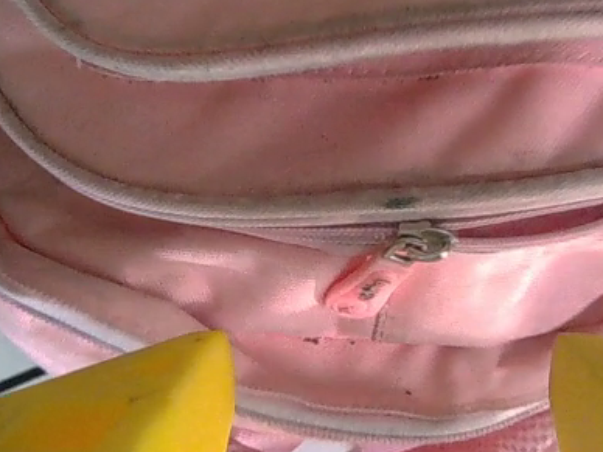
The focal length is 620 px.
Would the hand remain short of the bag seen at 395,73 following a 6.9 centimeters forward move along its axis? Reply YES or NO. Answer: NO
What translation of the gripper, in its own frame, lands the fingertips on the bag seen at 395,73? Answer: It's 1 millimeter right, 27 millimeters up and 54 millimeters forward in the gripper's frame.
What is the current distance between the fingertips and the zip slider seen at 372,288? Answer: Something like 57 millimeters.
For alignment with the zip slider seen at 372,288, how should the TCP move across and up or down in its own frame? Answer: It's 4 millimeters left and 27 millimeters down.
